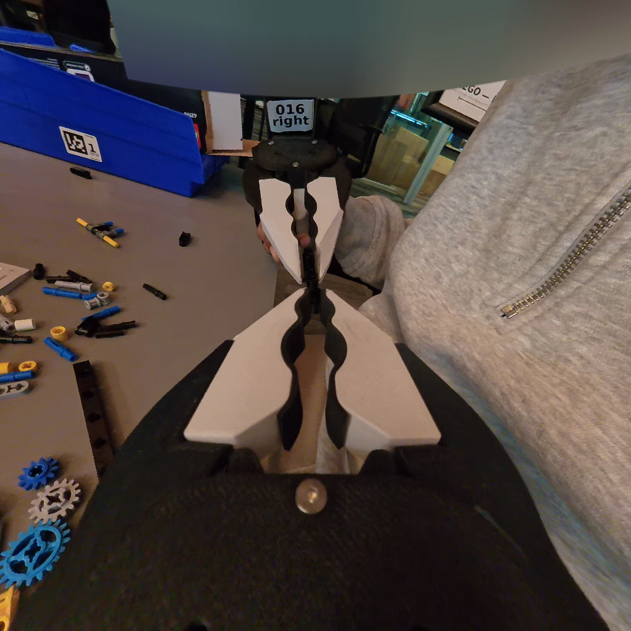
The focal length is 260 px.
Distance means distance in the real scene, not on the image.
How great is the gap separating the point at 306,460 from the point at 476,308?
0.474ft

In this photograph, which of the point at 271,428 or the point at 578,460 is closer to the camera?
the point at 271,428

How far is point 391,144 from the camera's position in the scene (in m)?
3.823

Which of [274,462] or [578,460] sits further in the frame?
[274,462]

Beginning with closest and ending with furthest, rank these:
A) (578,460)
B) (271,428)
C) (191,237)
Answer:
(271,428) → (578,460) → (191,237)

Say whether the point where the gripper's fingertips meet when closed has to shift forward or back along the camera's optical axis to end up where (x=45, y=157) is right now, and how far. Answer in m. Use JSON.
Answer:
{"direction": "forward", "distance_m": 0.194}

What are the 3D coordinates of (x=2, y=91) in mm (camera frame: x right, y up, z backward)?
(-352, 252, -298)

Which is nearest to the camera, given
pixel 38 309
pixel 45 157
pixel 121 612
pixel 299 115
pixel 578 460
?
pixel 121 612

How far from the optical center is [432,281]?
0.190 meters

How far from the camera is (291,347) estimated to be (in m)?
0.098

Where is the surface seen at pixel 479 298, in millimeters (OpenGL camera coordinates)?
(98, 10, -157)

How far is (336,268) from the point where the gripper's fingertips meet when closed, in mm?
224

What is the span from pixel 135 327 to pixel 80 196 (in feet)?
0.731

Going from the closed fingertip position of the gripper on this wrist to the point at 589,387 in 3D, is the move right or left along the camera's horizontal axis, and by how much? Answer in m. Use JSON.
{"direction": "right", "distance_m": 0.107}

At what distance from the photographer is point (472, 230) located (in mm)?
180

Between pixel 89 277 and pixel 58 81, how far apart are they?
0.248 m

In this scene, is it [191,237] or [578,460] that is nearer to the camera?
[578,460]

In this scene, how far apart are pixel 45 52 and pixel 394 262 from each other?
1.575 ft

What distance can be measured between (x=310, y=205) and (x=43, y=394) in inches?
8.51

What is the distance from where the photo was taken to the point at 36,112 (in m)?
0.312

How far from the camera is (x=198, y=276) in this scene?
0.271m

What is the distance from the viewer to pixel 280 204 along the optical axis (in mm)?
203

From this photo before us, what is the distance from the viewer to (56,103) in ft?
1.000

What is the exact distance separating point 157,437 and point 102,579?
26mm

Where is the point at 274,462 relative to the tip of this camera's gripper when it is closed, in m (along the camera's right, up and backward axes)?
(-0.026, -0.107, -0.014)

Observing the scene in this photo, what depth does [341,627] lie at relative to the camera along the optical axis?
37mm

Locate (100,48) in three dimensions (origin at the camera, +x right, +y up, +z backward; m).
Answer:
(-1.430, 1.777, -1.760)
